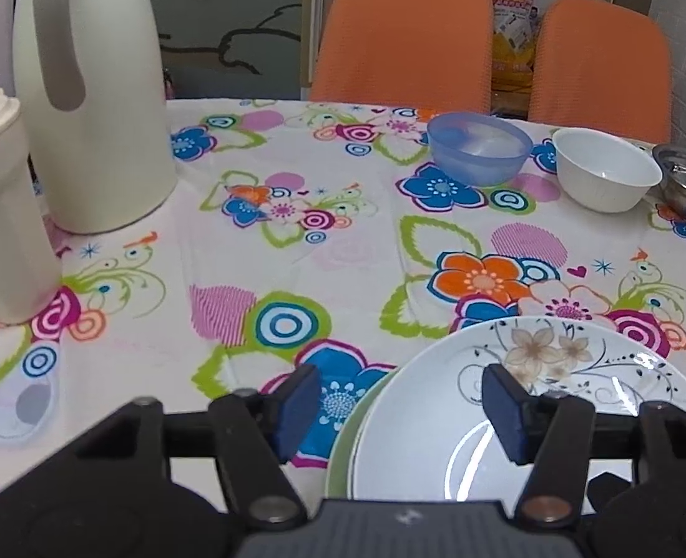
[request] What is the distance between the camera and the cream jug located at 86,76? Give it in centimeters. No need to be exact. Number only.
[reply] 26
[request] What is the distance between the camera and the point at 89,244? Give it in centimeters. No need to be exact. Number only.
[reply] 34
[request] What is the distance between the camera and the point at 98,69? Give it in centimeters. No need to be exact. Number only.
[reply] 26
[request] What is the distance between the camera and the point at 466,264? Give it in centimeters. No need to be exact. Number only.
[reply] 33
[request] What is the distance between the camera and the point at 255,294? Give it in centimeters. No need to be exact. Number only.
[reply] 30
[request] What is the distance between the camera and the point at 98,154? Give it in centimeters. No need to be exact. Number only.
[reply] 30
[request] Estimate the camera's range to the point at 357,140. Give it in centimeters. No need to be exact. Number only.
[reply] 47
